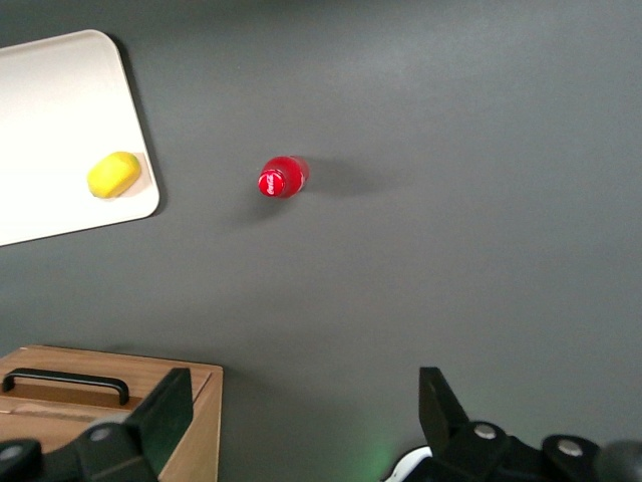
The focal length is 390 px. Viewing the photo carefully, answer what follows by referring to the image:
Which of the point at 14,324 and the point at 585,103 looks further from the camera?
the point at 14,324

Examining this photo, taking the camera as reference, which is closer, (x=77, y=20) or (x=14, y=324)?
(x=77, y=20)

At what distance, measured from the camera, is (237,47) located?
53.4 cm

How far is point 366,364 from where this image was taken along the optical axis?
0.64m

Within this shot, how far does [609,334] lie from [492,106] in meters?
0.42

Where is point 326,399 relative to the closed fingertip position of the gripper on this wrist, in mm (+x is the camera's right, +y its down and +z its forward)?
(11, 213, 497)

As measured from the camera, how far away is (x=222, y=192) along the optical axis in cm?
57.8

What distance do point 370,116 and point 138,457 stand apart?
528 mm

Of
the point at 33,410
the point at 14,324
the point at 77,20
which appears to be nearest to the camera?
the point at 33,410

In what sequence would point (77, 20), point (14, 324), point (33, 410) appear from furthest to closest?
point (14, 324) > point (77, 20) > point (33, 410)

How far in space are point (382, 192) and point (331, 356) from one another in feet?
0.92

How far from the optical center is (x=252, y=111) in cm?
55.3

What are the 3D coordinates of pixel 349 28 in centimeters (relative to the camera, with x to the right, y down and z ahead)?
(3.3, -29.3, 52.8)

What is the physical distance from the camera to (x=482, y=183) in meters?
0.57

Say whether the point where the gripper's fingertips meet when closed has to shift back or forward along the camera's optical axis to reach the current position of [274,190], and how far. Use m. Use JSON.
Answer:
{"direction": "forward", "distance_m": 0.287}

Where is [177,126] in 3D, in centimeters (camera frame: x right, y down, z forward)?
(-21.5, -16.7, 55.7)

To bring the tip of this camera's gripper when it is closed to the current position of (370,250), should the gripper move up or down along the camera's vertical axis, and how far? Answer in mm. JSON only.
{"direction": "up", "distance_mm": 40}

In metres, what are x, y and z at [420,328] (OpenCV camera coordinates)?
(0.154, 0.141, 0.623)

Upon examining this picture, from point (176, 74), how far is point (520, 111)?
49.2 centimetres

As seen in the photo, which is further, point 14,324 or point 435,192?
point 14,324

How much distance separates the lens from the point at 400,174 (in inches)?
22.52

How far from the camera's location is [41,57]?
0.54m

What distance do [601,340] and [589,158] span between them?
0.979 feet

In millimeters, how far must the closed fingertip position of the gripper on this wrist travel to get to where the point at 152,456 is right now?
60

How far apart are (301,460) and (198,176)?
517mm

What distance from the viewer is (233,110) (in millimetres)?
553

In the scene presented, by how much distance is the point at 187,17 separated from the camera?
525 millimetres
